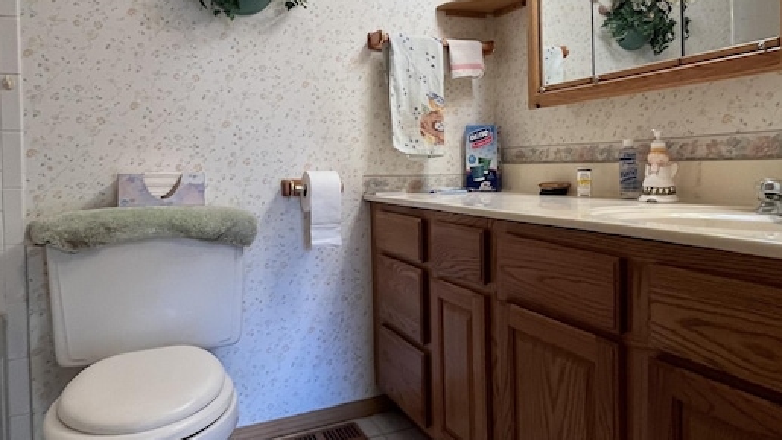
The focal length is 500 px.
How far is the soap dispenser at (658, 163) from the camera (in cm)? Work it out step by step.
Opposite edges: (659, 132), (649, 202)
Actual span ≈ 18.4 cm
Span in pixels = √((659 - 649)² + (202 - 132)²) = 71 px
Distance = focal length × actual span / span in pixels = 500 × 18.4 / 71 = 129.6 cm
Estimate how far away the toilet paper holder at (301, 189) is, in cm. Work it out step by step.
Opposite edges: (280, 189), (344, 186)
Actual span ≈ 22.3 cm
Span in pixels = √((344 - 280)² + (189 - 186)²) = 64 px
Distance = focal length × actual span / span in pixels = 500 × 22.3 / 64 = 174.2 cm
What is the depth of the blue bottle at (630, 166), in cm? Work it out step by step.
Opposite edges: (630, 141), (630, 199)
Actual span ≈ 16.3 cm
Span in pixels = 199 - 141 = 58 px
Distance = focal length × actual span / span in pixels = 500 × 16.3 / 58 = 140.5 cm
